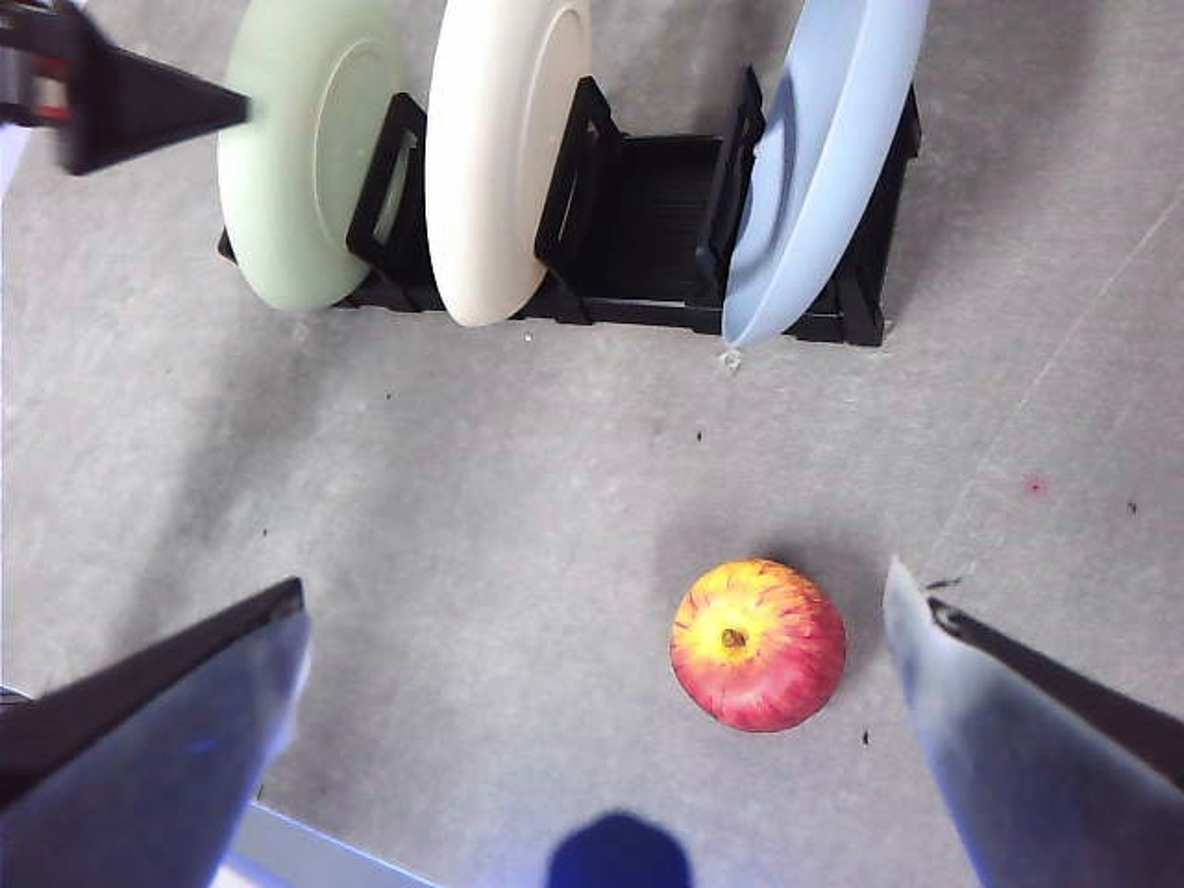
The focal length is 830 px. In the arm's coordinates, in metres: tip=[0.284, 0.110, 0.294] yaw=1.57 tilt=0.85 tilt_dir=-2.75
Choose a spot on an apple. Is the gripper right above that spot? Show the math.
Apple: at (759, 637)
Going straight down, the gripper lands at: (849, 727)
Error right in the image ~ -0.023 m
Error up in the image ~ 0.030 m
Image right, in the arm's axes = (cos(yaw), sin(yaw)) = (cos(1.57), sin(1.57)) = (0.001, 1.000)
Image up, in the arm's axes = (-sin(yaw), cos(yaw)) = (-1.000, 0.001)
Move = error right * image right + error up * image up = -0.023 * (0.001, 1.000) + 0.030 * (-1.000, 0.001) = (-0.030, -0.023) m
Goal = tip + move = (0.284, 0.110) + (-0.030, -0.023) = (0.254, 0.087) m
Length of the move = sqrt((-0.030)**2 + (-0.023)**2) = 0.038 m
Lined up (within 0.02 m)? 0.038 >= 0.02, so no
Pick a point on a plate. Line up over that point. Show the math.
Plate: at (511, 56)
Going straight down, the gripper lands at: (849, 727)
Error right in the image ~ -0.091 m
Error up in the image ~ 0.263 m
Image right, in the arm's axes = (cos(yaw), sin(yaw)) = (cos(1.57), sin(1.57)) = (0.001, 1.000)
Image up, in the arm's axes = (-sin(yaw), cos(yaw)) = (-1.000, 0.001)
Move = error right * image right + error up * image up = -0.091 * (0.001, 1.000) + 0.263 * (-1.000, 0.001) = (-0.263, -0.091) m
Goal = tip + move = (0.284, 0.110) + (-0.263, -0.091) = (0.021, 0.019) m
Length of the move = sqrt((-0.263)**2 + (-0.091)**2) = 0.278 m
Lined up to begin with (within 0.02 m)? 0.278 >= 0.02, so no
